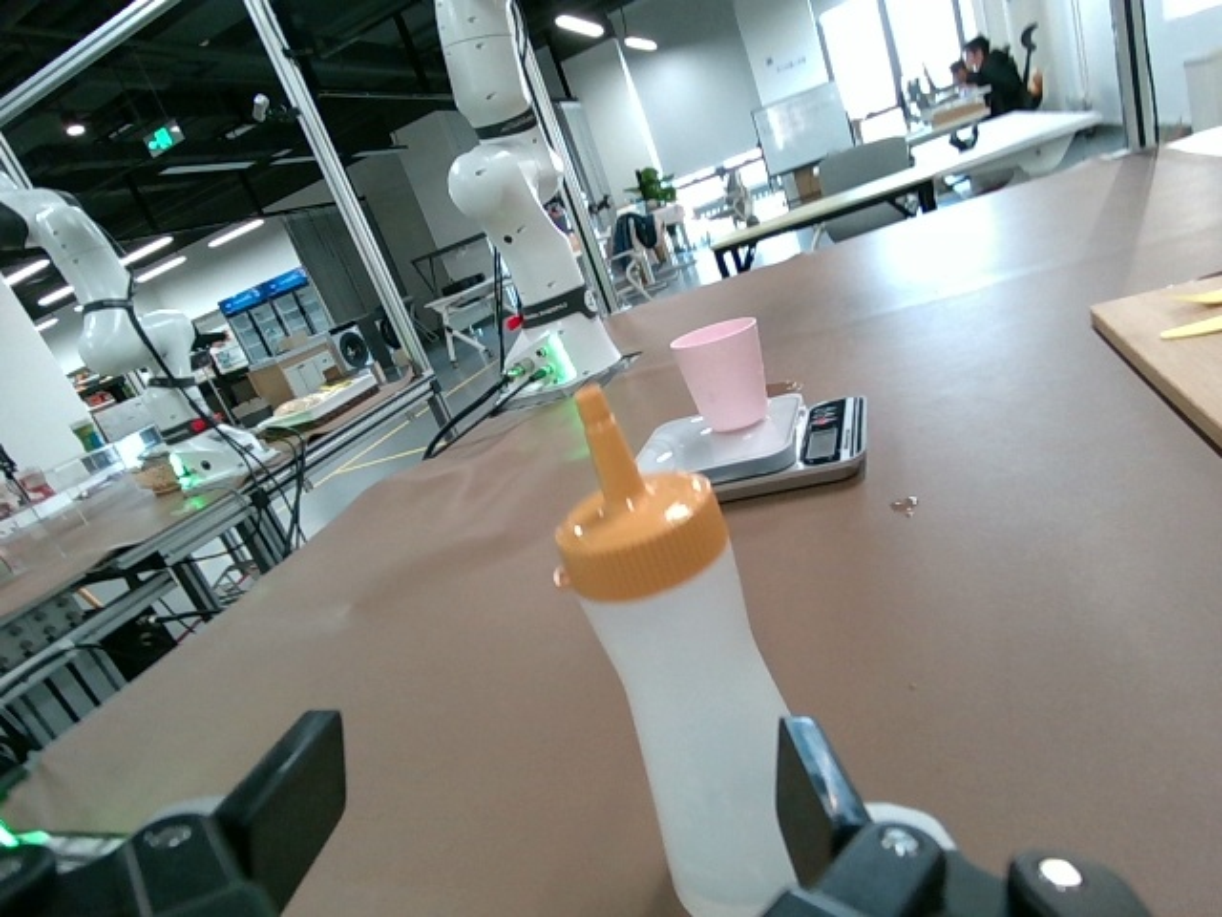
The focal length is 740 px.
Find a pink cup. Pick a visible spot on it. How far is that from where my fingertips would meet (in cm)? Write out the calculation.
Where the fingertips would meet: at (567, 731), depth ≈ 16.4 cm
Pink cup: at (718, 358), depth ≈ 60.8 cm
Ahead = object depth − fingertip depth = 60.8 − 16.4 = 44.4 cm
Right of the fingertips ≈ 9.5 cm
Down from the fingertips ≈ -14.5 cm
Total distance = √(ahead² + right² + down²) = √(44.4² + 9.5² + (-14.5)²) = 47.7 cm
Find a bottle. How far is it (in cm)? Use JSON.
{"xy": [646, 558], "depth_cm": 21.5}
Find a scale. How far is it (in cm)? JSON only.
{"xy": [804, 447], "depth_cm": 59.9}
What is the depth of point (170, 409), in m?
1.61
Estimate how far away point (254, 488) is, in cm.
155.6
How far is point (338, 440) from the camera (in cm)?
178.2
